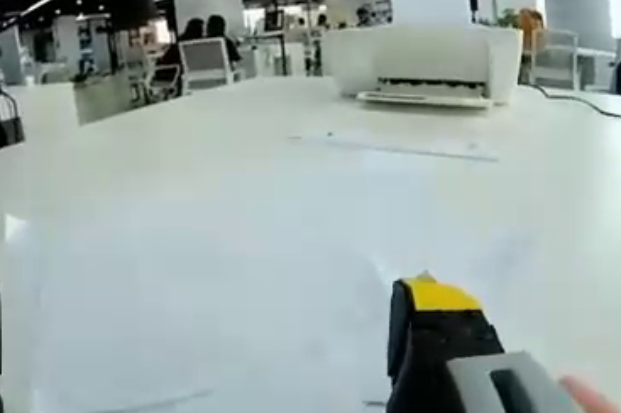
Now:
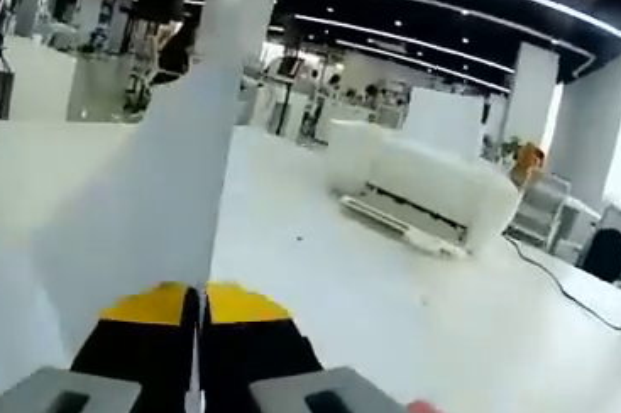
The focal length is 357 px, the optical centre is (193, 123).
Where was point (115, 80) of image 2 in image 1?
[118, 96]
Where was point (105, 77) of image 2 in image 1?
[107, 97]
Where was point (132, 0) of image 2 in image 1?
[105, 18]
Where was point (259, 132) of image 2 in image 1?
[266, 78]
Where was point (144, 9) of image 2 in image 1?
[119, 21]
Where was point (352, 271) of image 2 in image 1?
[391, 145]
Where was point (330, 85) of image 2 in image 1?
[320, 26]
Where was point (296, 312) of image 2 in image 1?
[350, 186]
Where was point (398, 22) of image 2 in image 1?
out of view
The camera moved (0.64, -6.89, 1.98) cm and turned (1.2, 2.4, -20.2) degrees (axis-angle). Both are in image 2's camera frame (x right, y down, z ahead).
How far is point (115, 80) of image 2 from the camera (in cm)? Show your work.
In image 1: (118, 96)
Lens distortion: small
Without the rotation = (118, 96) rotated by (-1.2, -2.4, 20.2) degrees = (116, 76)
Parallax in y = 76 - 80 = -4 px, too small to triangulate
Depth ≈ 526.7 cm
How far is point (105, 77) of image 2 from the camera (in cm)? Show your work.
In image 1: (107, 97)
Lens distortion: small
Without the rotation = (107, 97) rotated by (-1.2, -2.4, 20.2) degrees = (105, 73)
Parallax in y = 73 - 77 = -4 px, too small to triangulate
Depth ≈ 523.2 cm
